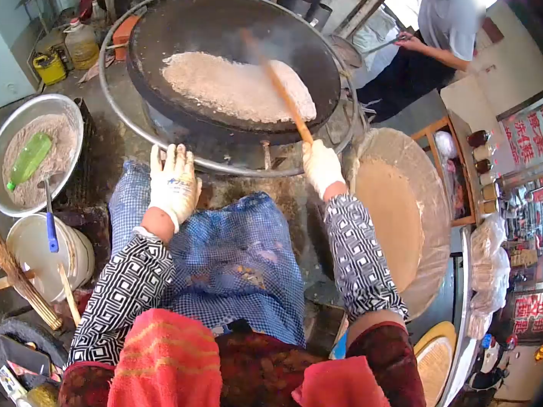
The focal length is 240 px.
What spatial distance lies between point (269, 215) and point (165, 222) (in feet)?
1.069

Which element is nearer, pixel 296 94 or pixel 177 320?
pixel 177 320

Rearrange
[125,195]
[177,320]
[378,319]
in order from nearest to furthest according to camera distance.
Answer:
[177,320]
[378,319]
[125,195]

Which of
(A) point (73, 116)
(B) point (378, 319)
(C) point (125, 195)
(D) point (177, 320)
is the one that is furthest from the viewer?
(A) point (73, 116)

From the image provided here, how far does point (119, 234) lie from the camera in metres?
0.398

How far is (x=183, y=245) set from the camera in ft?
1.720

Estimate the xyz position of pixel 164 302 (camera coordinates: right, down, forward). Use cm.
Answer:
(-18.3, 17.7, 35.4)

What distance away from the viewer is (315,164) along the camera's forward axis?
1.525ft

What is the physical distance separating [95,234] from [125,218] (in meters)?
0.398

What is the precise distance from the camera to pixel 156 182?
38.6cm

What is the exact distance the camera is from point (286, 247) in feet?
1.937

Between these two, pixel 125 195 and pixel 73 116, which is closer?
pixel 125 195

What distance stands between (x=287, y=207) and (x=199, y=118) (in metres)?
0.708

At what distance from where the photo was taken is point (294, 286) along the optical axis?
0.520 meters

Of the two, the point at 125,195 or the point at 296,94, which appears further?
the point at 296,94

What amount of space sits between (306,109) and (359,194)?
1.754 ft

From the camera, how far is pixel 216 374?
0.185 m

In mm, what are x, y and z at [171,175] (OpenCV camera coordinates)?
(-179, -53, 394)

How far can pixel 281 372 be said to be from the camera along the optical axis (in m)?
0.210

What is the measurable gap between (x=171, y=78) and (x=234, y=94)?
0.153 m

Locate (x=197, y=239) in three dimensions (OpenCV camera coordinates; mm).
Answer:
(-179, 88, 548)

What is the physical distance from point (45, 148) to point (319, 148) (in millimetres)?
811

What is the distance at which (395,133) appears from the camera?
90.4 centimetres
